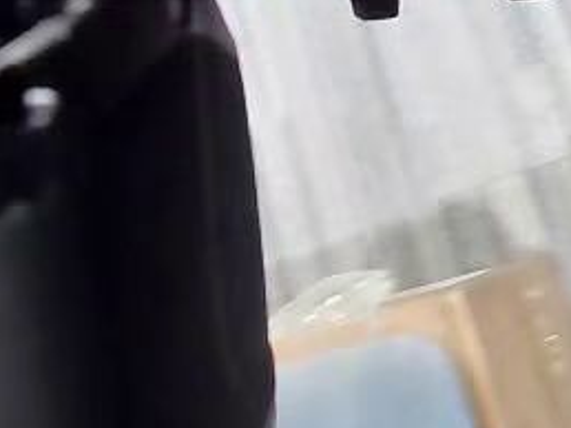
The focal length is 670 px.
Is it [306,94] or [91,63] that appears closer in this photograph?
[91,63]

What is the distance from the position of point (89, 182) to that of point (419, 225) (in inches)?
28.59

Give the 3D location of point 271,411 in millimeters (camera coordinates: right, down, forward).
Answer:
(-1, 23, 86)

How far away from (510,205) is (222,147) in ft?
2.184

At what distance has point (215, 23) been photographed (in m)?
0.067

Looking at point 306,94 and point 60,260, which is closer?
point 60,260

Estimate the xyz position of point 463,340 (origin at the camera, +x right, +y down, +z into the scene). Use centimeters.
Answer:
(15.0, 10.6, 57.3)

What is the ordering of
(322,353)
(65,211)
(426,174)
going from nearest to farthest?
(65,211) < (322,353) < (426,174)

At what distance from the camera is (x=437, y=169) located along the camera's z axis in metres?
0.732

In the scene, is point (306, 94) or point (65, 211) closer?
point (65, 211)

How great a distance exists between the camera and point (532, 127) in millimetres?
656

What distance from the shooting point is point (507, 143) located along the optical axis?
0.676 metres

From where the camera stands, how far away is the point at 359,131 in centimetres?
79.0

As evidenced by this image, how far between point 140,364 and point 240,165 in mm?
21

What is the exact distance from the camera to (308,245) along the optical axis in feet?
2.832

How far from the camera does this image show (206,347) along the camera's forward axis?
0.211 feet

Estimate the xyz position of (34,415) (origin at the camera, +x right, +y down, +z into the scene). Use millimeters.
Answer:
(-18, 14, 53)

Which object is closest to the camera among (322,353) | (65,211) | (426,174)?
(65,211)

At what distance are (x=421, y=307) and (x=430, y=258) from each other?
216 millimetres

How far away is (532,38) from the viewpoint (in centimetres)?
64.0

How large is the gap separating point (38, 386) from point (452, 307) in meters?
0.547

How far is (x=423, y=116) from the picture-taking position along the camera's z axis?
73.1 cm
